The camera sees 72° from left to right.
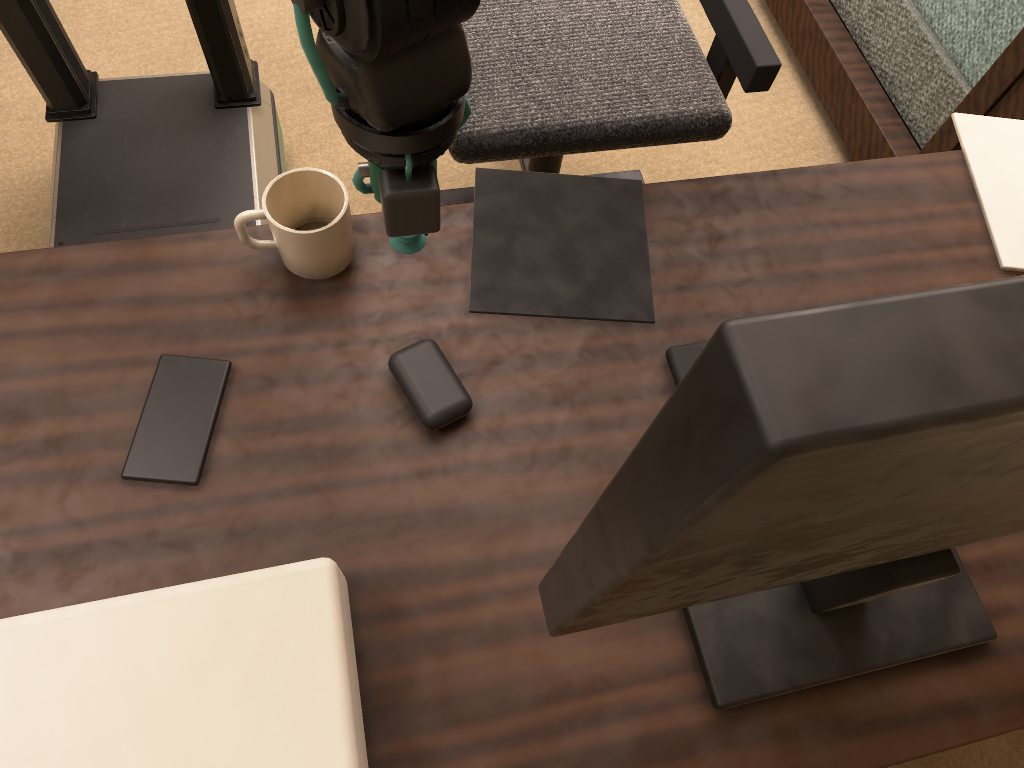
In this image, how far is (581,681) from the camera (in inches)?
25.39

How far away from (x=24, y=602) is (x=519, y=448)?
1.570 ft

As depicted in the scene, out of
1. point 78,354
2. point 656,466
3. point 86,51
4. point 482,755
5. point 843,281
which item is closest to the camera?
point 656,466

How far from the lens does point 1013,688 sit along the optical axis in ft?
2.228

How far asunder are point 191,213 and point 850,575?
137.7 centimetres

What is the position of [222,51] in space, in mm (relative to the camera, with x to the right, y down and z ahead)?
(-608, -699, 1468)

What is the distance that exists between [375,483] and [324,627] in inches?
6.95

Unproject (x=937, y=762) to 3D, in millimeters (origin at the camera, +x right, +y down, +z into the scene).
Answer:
(822, 732, 1351)

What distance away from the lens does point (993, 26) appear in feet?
5.277

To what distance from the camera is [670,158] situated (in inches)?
78.31

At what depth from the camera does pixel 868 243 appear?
91.3 cm

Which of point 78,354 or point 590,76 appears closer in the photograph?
point 78,354

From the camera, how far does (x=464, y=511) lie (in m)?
0.705

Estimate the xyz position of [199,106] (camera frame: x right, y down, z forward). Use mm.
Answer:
(-706, -627, 1578)

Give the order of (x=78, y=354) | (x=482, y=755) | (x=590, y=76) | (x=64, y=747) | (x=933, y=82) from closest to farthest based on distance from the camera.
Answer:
(x=64, y=747), (x=482, y=755), (x=78, y=354), (x=590, y=76), (x=933, y=82)

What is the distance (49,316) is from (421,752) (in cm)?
59.6

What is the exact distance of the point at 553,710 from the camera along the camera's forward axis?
0.632m

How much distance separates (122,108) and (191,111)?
14.7 cm

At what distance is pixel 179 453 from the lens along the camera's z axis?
0.695 metres

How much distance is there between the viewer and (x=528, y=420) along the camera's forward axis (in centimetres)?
75.6

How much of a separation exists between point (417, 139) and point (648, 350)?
0.509m

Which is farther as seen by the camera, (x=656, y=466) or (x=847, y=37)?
(x=847, y=37)

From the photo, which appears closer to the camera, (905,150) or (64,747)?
(64,747)
